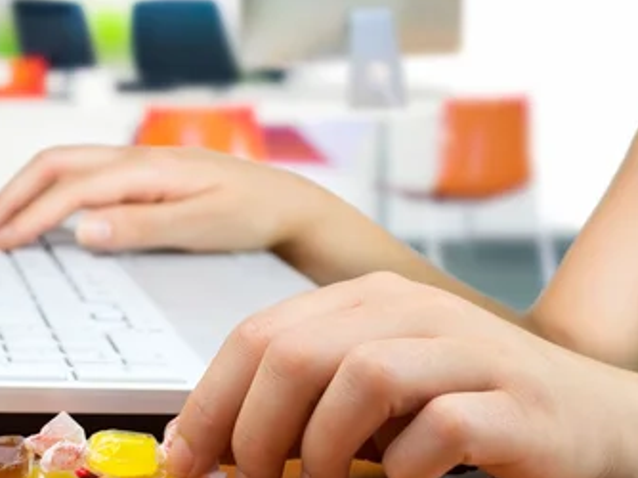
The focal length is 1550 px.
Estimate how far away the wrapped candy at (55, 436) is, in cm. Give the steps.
Endpoints: (35, 454), (76, 421)
True size ≈ 1.8 cm
Size in the image = √((76 − 35)² + (454 − 421)²) = 53 px
Distance = focal length × true size / size in the image = 1550 × 1.8 / 53 = 52.6 cm
